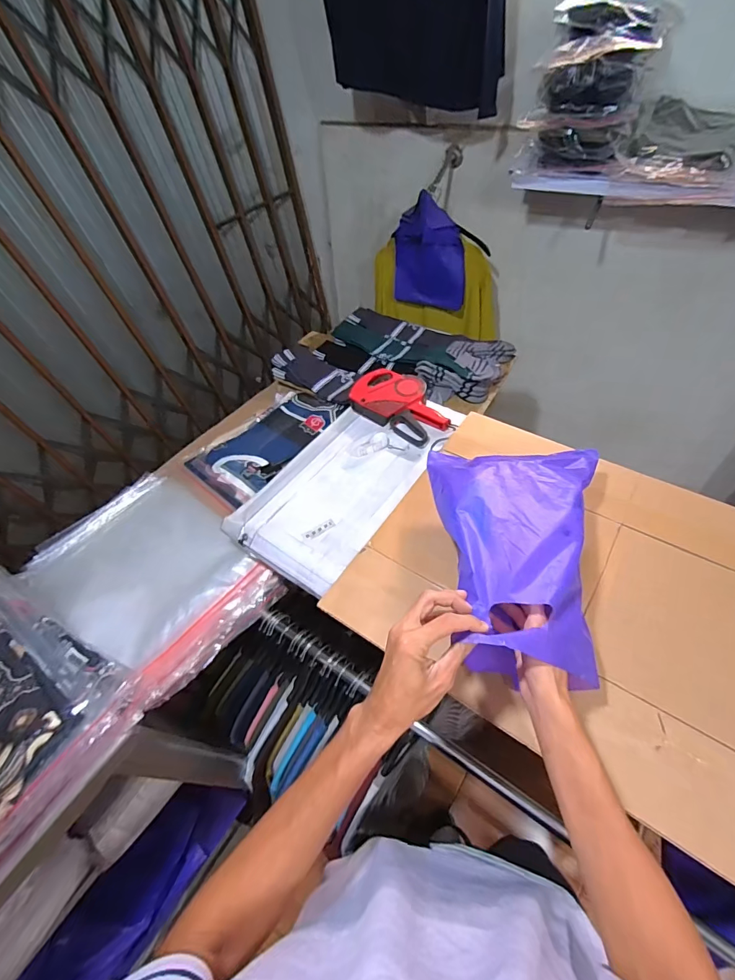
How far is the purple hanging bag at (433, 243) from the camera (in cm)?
140.5
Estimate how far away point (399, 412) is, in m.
0.87
